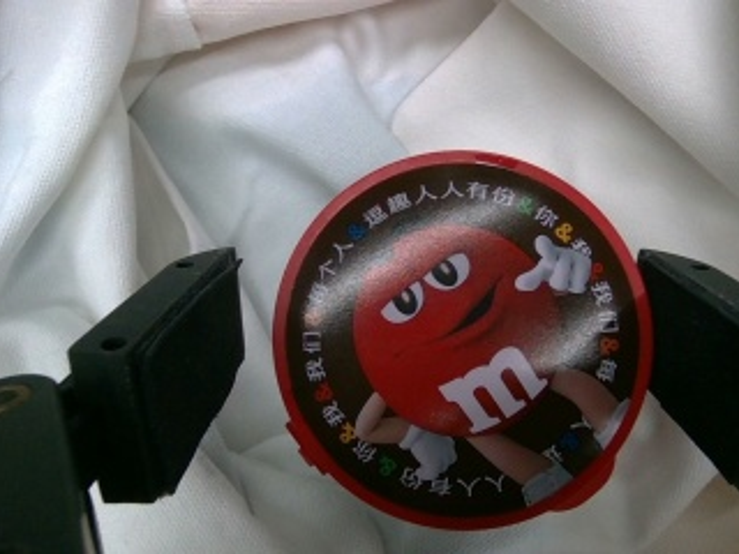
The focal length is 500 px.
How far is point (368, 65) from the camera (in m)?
0.171
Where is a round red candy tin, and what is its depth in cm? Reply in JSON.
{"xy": [460, 331], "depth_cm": 8.2}
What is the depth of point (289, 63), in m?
0.168
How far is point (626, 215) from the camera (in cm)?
15.2
